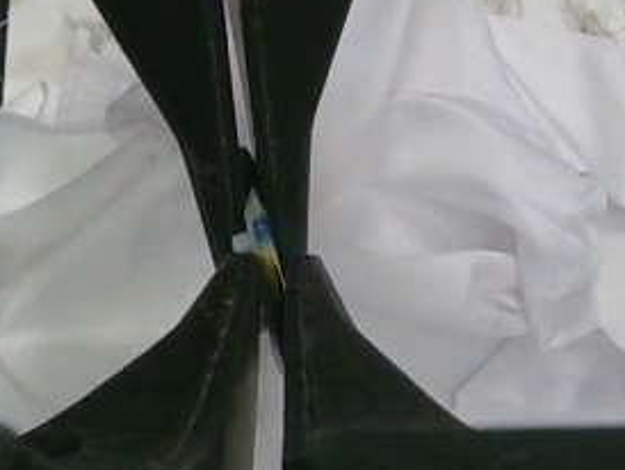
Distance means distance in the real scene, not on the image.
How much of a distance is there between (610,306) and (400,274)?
0.499 ft

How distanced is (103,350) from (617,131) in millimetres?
269

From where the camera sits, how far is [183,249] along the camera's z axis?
0.683 feet

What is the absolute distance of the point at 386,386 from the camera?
92 mm

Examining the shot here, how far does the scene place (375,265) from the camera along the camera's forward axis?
9.38 inches

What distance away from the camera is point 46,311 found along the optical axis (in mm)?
205

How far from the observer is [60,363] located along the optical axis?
20.2 cm

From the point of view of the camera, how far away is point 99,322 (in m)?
0.204

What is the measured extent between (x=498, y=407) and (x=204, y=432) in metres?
0.277

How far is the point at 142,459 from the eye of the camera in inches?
2.87

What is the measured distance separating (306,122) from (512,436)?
0.104m

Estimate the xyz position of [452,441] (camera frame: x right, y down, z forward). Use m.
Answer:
(0.005, 0.008, 0.035)

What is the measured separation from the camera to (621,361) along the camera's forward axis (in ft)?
1.129

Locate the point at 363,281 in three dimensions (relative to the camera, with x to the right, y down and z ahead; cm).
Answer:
(1.4, 1.2, 23.8)

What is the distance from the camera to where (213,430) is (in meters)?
0.082

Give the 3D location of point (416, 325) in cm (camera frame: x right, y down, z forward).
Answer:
(2.7, 2.3, 23.9)
